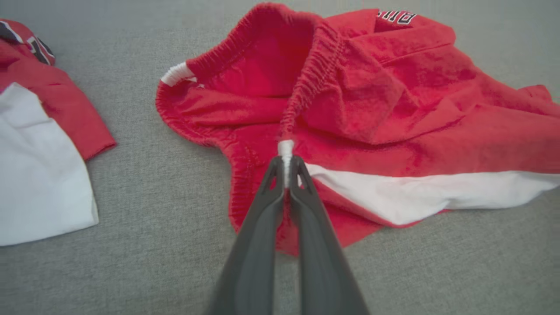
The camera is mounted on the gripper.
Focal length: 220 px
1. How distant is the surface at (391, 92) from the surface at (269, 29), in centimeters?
Estimated: 9.1 centimeters.
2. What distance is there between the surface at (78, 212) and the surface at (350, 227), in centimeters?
I'd say 17.4 centimeters.
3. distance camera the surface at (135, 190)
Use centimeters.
Its depth is about 14.2 centimeters.
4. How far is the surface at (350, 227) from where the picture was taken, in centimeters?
Looks like 14.4 centimeters.
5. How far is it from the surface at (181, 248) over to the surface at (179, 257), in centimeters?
Estimated: 0.5 centimeters.
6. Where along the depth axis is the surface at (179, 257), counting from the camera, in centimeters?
Around 12.8 centimeters.
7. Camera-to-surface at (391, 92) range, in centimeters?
The camera is 13.1 centimeters from the surface at (391, 92).
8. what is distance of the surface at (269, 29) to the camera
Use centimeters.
14.5 centimeters from the camera.
